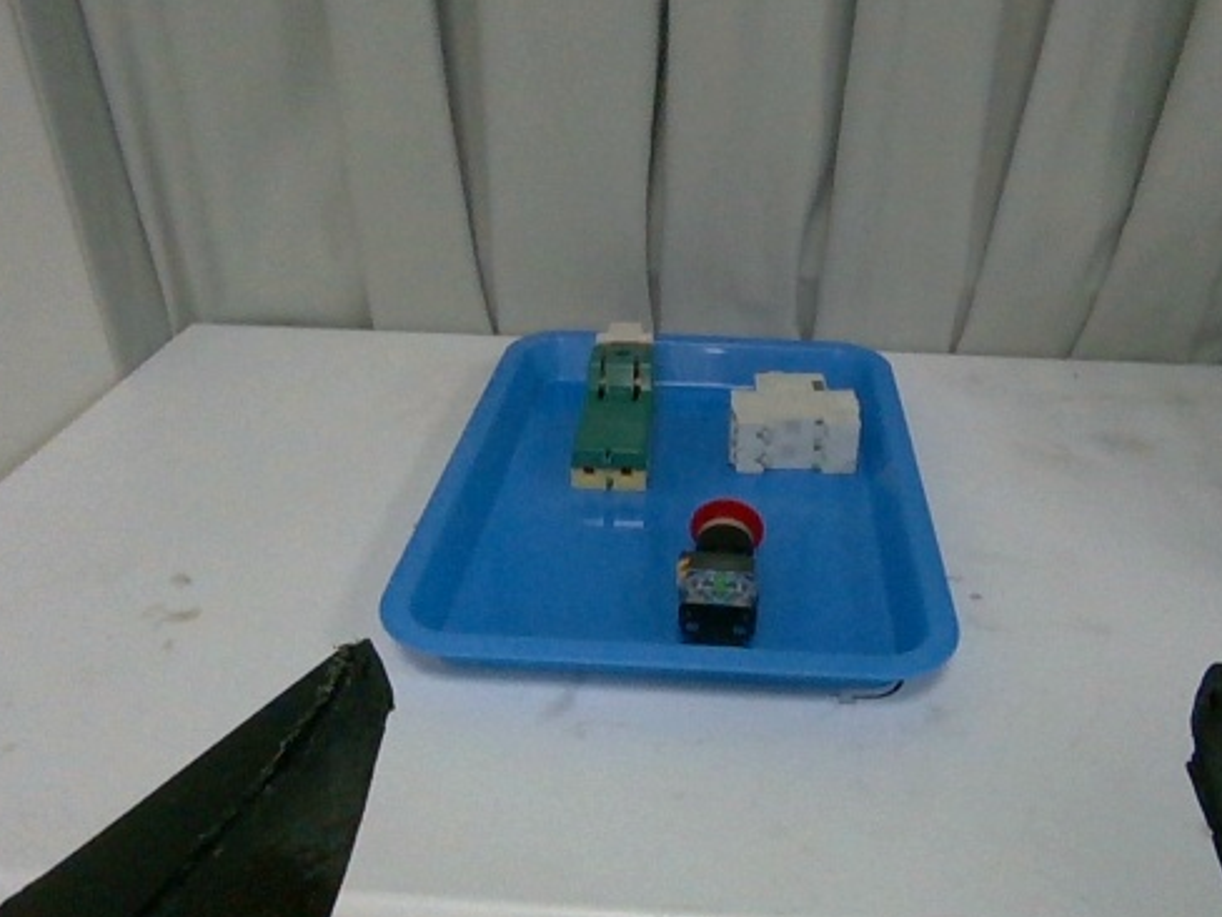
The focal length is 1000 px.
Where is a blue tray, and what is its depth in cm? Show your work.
Position in the image: (512, 585)
Endpoints: (436, 487), (932, 526)
Apparent span = sqrt((932 - 436)**2 + (526 - 487)**2) = 498 px
True span ~ 26.1 cm
Depth = focal length * true span / apparent span = 1000 * 26.1 / 498 = 52.4 cm
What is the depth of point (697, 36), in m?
0.613
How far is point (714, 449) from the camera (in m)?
0.639
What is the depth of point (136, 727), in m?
0.429
